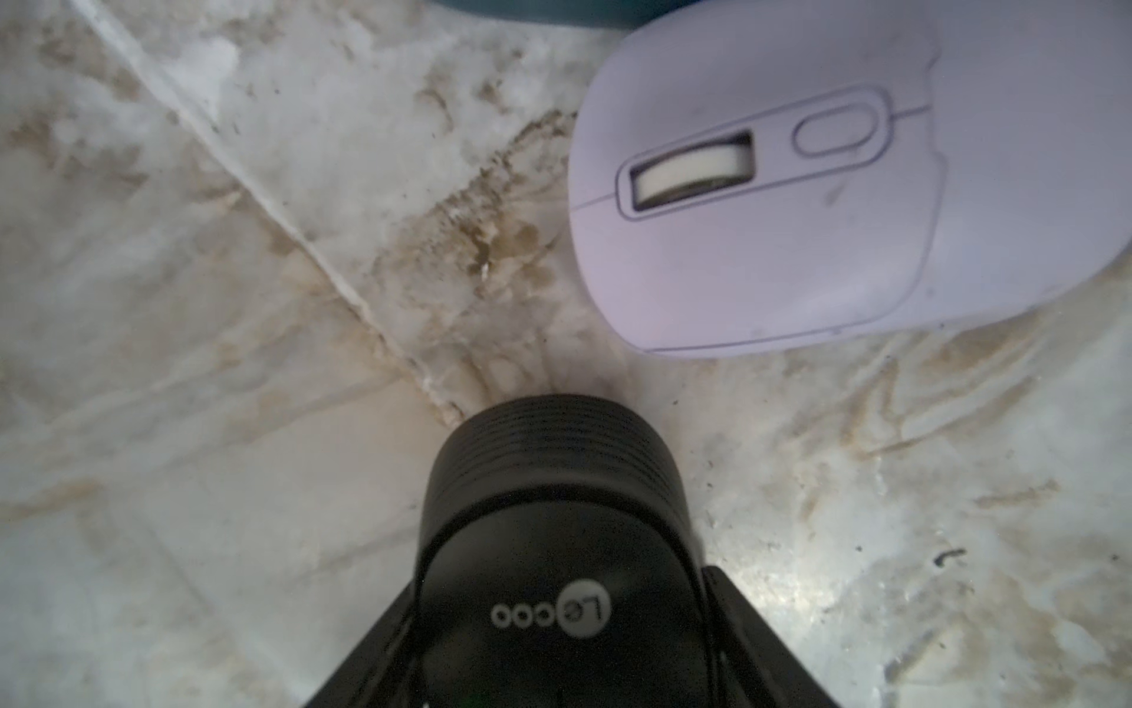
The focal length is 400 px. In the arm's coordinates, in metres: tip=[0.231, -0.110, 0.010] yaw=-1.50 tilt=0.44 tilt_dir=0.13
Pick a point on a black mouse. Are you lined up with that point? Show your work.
Black mouse: pixel (551, 521)
Spot straight below the gripper: (559, 593)
Offset right in the image ≈ 0.000 m
Offset up in the image ≈ 0.027 m
Image right, in the arm's axes = (cos(yaw), sin(yaw)) = (cos(-1.50), sin(-1.50)) = (0.071, -0.997)
Image up, in the arm's axes = (-sin(yaw), cos(yaw)) = (0.997, 0.071)
Move = offset right × image right + offset up × image up = 0.000 × (0.071, -0.997) + 0.027 × (0.997, 0.071) = (0.027, 0.002) m
Goal = tip + move = (0.231, -0.110) + (0.027, 0.002) = (0.258, -0.108) m
Distance to move = √(0.027² + 0.002²) = 0.027 m
Lined up (within 0.02 m)? 0.027 ≥ 0.02, so no
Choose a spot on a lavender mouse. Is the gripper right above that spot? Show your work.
Lavender mouse: pixel (796, 184)
Spot straight below the gripper: (559, 593)
Offset right in the image ≈ 0.037 m
Offset up in the image ≈ 0.077 m
Image right, in the arm's axes = (cos(yaw), sin(yaw)) = (cos(-1.50), sin(-1.50)) = (0.071, -0.997)
Image up, in the arm's axes = (-sin(yaw), cos(yaw)) = (0.997, 0.071)
Move = offset right × image right + offset up × image up = 0.037 × (0.071, -0.997) + 0.077 × (0.997, 0.071) = (0.079, -0.031) m
Goal = tip + move = (0.231, -0.110) + (0.079, -0.031) = (0.310, -0.141) m
Distance to move = √(0.079² + (-0.031)²) = 0.085 m
Lined up (within 0.02 m)? 0.085 ≥ 0.02, so no
